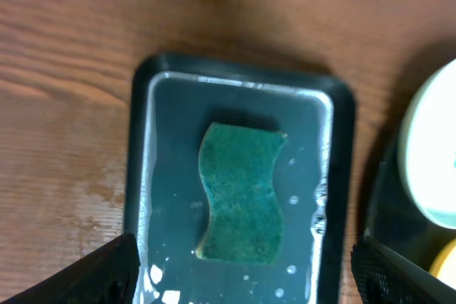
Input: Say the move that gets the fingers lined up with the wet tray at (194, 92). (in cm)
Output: Approximately 4.6 cm left and 1.3 cm up.
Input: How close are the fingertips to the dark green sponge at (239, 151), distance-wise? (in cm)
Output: approx 13.8 cm
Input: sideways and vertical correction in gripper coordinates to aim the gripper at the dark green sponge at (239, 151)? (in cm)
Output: The gripper should go 0.5 cm left and 2.8 cm down.
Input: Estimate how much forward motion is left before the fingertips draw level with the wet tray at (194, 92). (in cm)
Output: 17.2 cm forward.
